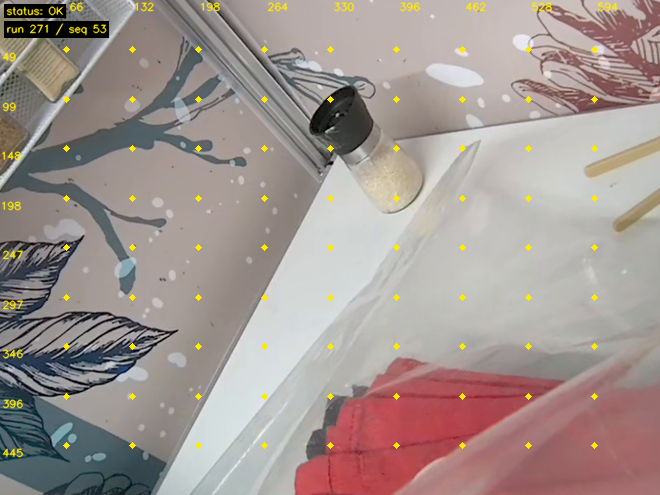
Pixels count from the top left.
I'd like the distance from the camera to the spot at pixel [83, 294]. Along the camera's viewing axis, the spot at pixel [83, 294] is 680 millimeters out.
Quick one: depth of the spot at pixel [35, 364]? Relative to the camera, the spot at pixel [35, 364] sits at a depth of 646 millimeters.
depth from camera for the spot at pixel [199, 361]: The z-distance from the camera to the spot at pixel [199, 361] is 781 millimeters.
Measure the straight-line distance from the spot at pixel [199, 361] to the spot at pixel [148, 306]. The estimated distance from the spot at pixel [148, 306] to the spot at pixel [199, 361] is 105 millimeters.
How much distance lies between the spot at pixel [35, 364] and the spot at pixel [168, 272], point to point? From the spot at pixel [35, 364] to the spot at pixel [168, 272] it is 189 millimeters.
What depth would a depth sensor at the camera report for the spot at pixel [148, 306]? The camera's distance to the spot at pixel [148, 306] comes out to 732 millimeters.
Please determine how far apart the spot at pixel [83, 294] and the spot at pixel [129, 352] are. The spot at pixel [129, 352] lies at a distance from the spot at pixel [83, 294] of about 90 millimeters.
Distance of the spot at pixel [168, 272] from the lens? The spot at pixel [168, 272] has a depth from the camera of 751 millimeters.
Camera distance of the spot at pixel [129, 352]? The camera is separated from the spot at pixel [129, 352] by 716 millimeters.
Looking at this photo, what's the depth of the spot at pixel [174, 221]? The depth at the spot at pixel [174, 221] is 755 millimeters.
